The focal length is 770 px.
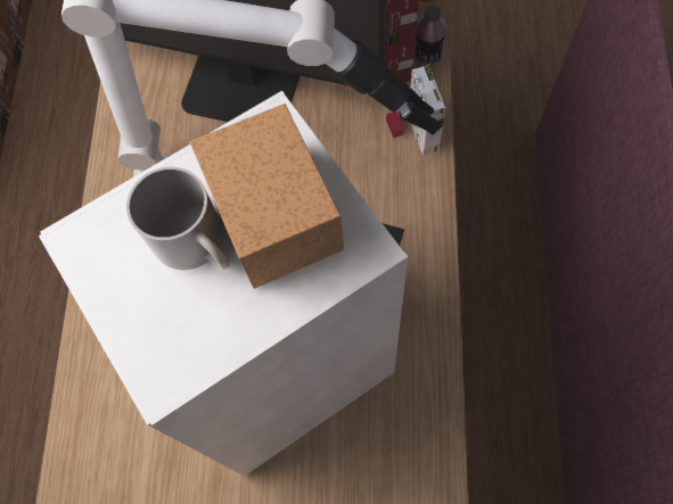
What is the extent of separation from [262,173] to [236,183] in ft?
0.090

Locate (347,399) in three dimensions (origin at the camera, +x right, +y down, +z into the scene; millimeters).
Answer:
(20, 253, 1330)

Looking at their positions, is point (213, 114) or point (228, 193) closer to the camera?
point (228, 193)

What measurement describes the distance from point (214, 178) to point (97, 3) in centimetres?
38.3

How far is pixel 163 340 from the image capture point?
805 millimetres

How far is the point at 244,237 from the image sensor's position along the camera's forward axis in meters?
0.741

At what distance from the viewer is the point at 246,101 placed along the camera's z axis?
1.586 meters

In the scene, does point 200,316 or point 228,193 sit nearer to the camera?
point 228,193

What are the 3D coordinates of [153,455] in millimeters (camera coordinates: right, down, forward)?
(-316, 352, 1355)

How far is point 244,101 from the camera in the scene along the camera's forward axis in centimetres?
158.7

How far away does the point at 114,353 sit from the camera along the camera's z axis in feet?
2.635

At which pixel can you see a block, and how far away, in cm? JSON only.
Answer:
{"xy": [394, 124], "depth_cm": 153.7}

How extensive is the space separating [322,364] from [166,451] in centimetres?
49.2

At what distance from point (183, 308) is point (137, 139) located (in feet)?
1.998

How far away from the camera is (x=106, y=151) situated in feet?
5.153

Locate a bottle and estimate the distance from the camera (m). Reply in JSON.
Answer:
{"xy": [429, 38], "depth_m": 1.515}

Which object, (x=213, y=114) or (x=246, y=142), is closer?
(x=246, y=142)

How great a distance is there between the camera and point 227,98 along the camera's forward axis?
159.1 centimetres

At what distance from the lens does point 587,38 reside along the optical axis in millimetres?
1807
